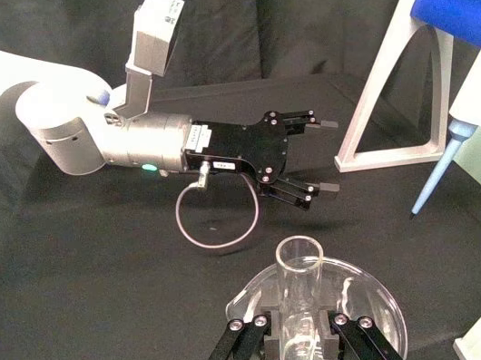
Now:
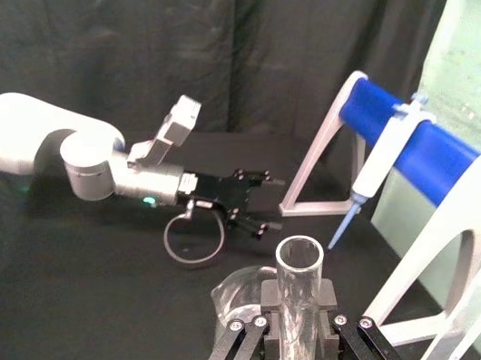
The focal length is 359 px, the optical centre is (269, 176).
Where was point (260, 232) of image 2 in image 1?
[308, 198]
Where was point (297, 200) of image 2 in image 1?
[358, 150]
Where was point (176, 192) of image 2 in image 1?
[182, 152]
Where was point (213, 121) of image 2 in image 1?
[242, 65]
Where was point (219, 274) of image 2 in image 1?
[257, 259]
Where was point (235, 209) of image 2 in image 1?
[268, 169]
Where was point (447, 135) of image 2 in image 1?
out of view
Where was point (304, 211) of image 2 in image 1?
[370, 163]
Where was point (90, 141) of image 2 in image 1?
[58, 94]
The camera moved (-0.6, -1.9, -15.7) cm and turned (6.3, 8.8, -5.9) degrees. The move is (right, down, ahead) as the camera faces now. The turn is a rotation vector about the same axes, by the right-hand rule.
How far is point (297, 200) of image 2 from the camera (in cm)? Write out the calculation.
In image 1: (358, 150)
Lens distortion: small
Corrected for the turn = (358, 150) rotated by (-6.3, -8.8, 5.9) degrees = (301, 196)
Shift in x = 301 - 297 = 4 px, too small to triangulate
Depth by eye ≈ 71.2 cm
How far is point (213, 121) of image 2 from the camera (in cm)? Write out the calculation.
In image 1: (242, 65)
Lens distortion: small
Corrected for the turn = (242, 65) rotated by (-6.3, -8.8, 5.9) degrees = (197, 100)
Shift in y = 100 - 121 = -21 px
Pixels from centre = 100 - 176 = -76 px
Depth = (focal length * move down - pixels from centre * move ahead) / shift = (359 * (-1.9) - (-76) * (-15.7)) / (-21) = (-682.1 - 1193.2) / (-21) = -1875.3 / (-21) = 89.3 cm
